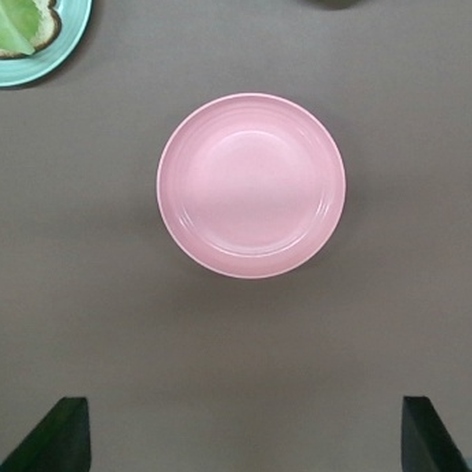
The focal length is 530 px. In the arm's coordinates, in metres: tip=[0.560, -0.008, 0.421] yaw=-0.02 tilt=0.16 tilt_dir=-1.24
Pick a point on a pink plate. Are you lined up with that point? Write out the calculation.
Pink plate: at (252, 186)
Spot straight below the gripper: (248, 173)
Offset right in the image ≈ 0.003 m
Offset up in the image ≈ -0.015 m
Image right, in the arm's axes = (cos(yaw), sin(yaw)) = (cos(-0.02), sin(-0.02)) = (1.000, -0.020)
Image up, in the arm's axes = (-sin(yaw), cos(yaw)) = (0.020, 1.000)
Move = offset right × image right + offset up × image up = 0.003 × (1.000, -0.020) + (-0.015) × (0.020, 1.000) = (0.003, -0.015) m
Goal = tip + move = (0.560, -0.008) + (0.003, -0.015) = (0.563, -0.023) m
Length of the move = √(0.003² + (-0.015)²) = 0.015 m
Lined up (within 0.02 m)? 0.015 < 0.02, so yes
